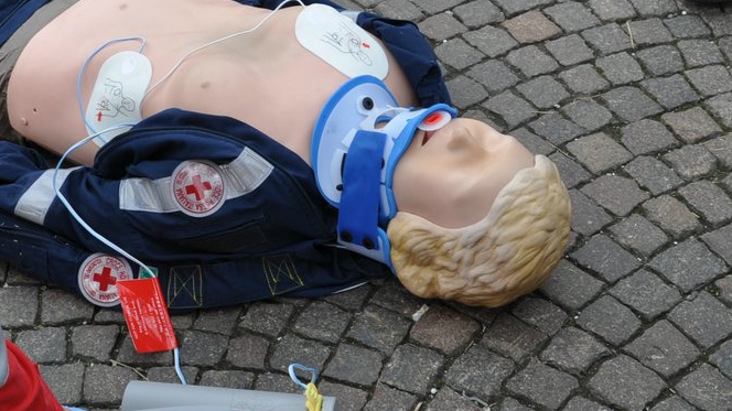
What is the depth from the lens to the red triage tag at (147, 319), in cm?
309.6
